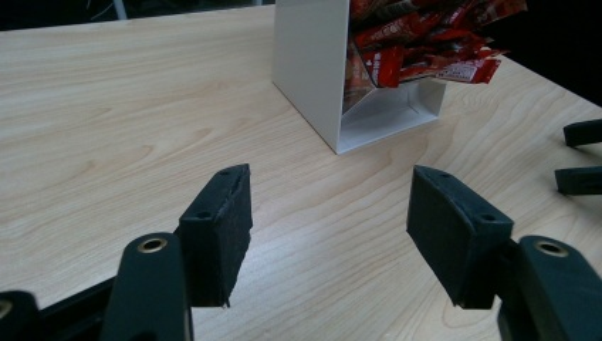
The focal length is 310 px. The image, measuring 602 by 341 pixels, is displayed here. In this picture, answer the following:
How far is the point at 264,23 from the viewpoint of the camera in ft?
1.406

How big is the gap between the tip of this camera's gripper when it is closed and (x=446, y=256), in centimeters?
4.7

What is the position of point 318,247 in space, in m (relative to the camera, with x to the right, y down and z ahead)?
(0.012, 0.052, 0.209)

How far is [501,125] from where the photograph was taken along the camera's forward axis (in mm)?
339

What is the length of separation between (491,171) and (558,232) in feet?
0.228

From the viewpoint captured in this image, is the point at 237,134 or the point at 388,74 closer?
the point at 388,74

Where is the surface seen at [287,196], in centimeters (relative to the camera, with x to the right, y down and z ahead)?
(-1.0, 2.0, 23.4)

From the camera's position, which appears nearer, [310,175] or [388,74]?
[388,74]

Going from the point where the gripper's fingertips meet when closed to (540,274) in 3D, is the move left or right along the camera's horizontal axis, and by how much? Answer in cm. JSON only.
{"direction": "right", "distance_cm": 3.5}

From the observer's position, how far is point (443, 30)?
21.1cm

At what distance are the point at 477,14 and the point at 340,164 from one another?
15.1 centimetres

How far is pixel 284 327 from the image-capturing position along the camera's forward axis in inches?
6.80

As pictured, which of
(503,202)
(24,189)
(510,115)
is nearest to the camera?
(24,189)

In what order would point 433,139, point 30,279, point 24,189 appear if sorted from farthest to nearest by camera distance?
point 433,139
point 24,189
point 30,279

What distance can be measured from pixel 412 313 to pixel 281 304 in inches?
3.15

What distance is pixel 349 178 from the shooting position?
25.5cm

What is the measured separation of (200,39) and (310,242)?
0.976 ft

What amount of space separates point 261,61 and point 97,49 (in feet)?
0.584

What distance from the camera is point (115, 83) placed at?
297 millimetres

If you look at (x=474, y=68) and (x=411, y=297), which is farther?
(x=474, y=68)

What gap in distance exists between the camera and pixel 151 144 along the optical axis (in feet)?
0.823

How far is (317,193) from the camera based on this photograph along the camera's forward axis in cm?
23.9

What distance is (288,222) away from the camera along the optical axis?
21.9 centimetres

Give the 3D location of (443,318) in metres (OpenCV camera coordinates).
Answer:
(0.087, 0.091, 0.187)

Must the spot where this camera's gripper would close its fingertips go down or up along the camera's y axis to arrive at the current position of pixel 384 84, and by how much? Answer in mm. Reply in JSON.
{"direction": "up", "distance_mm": 66}

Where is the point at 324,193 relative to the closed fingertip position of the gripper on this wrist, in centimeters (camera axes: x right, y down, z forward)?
(0.8, 1.1, 12.7)

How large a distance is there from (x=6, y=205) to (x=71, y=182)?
0.037 m
